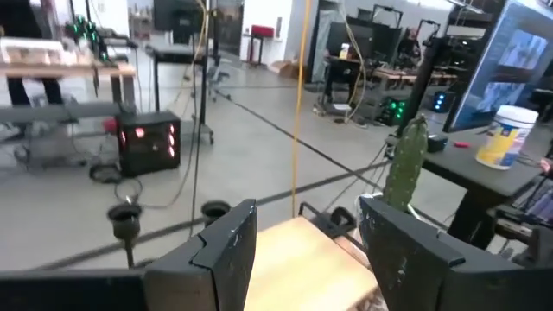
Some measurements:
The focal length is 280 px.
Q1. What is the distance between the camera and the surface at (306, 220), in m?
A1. Approx. 0.57 meters.

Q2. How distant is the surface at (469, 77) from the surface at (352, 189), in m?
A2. Approx. 2.05 meters.

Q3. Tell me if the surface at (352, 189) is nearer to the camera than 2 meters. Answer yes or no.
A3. No.

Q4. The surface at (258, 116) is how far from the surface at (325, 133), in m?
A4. Approx. 1.10 meters.

